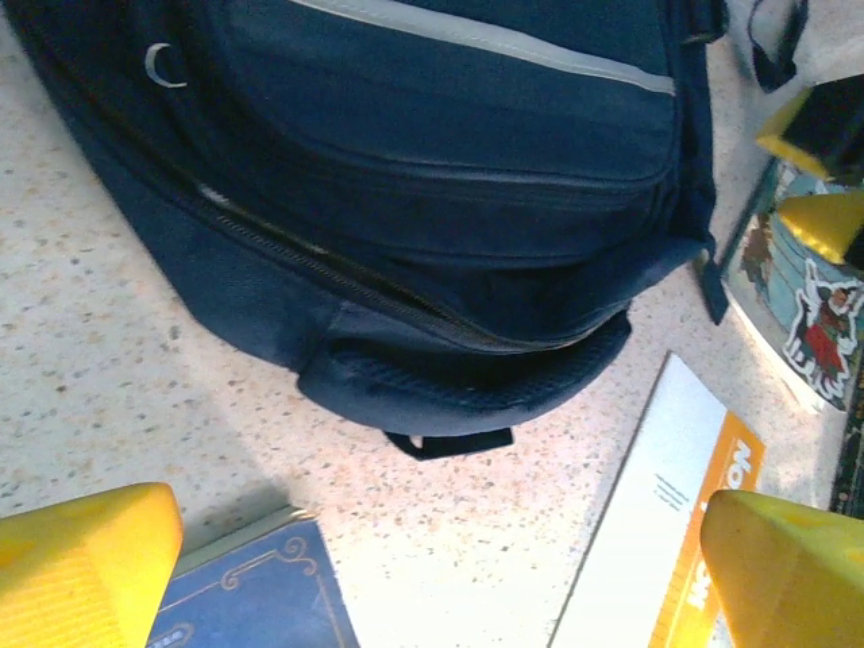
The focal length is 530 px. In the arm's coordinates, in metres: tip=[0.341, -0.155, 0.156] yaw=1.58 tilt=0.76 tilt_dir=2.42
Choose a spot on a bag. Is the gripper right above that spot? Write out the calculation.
Bag: pixel (405, 176)
Spot straight below the gripper: (253, 426)
Offset right in the image ≈ 0.036 m
Offset up in the image ≈ 0.093 m
Image right, in the arm's axes = (cos(yaw), sin(yaw)) = (cos(1.58), sin(1.58)) = (-0.009, 1.000)
Image up, in the arm's axes = (-sin(yaw), cos(yaw)) = (-1.000, -0.009)
Move = offset right × image right + offset up × image up = 0.036 × (-0.009, 1.000) + 0.093 × (-1.000, -0.009) = (-0.093, 0.035) m
Goal = tip + move = (0.341, -0.155) + (-0.093, 0.035) = (0.248, -0.120) m
Distance to move = √((-0.093)² + 0.035²) = 0.099 m
Lined up (within 0.02 m)? 0.099 ≥ 0.02, so no
